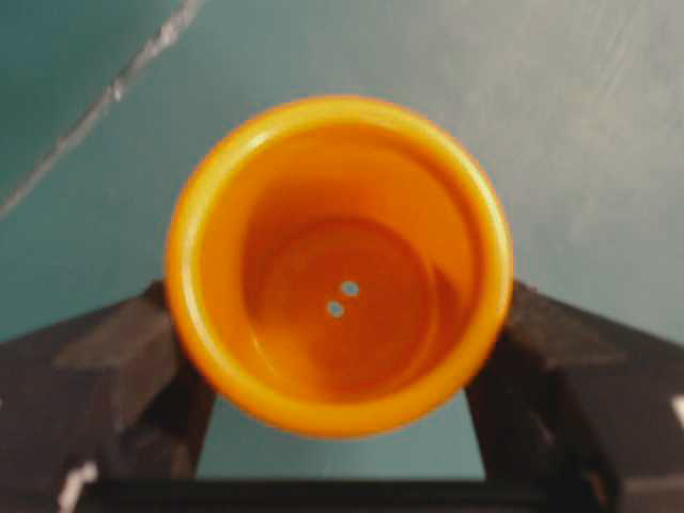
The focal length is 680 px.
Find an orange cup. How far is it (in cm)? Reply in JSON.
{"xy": [339, 261], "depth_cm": 15.9}
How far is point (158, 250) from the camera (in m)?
0.211
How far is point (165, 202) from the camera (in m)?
0.214
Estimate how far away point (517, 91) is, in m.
0.234
